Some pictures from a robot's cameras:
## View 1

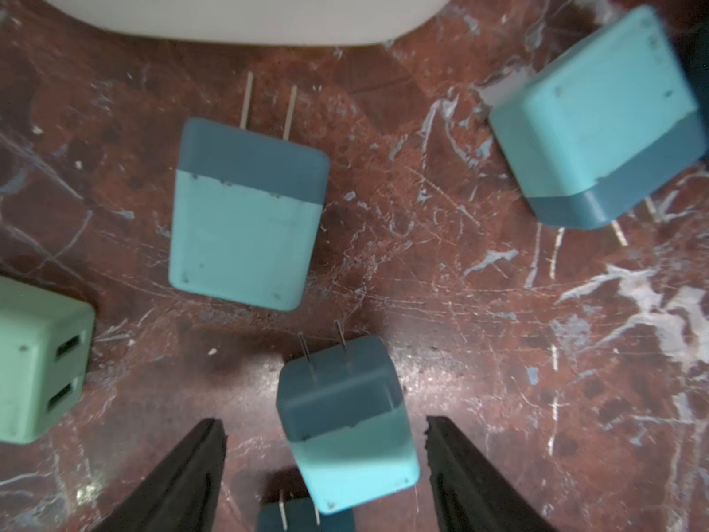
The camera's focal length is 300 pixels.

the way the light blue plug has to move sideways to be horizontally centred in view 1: right.
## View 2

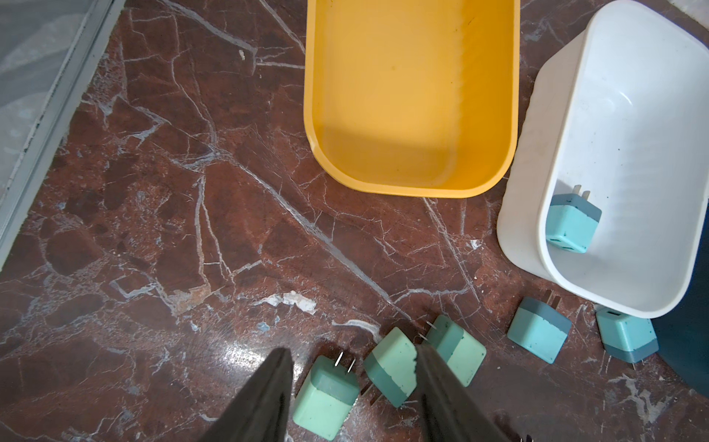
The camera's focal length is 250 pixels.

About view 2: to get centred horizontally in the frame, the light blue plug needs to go left.
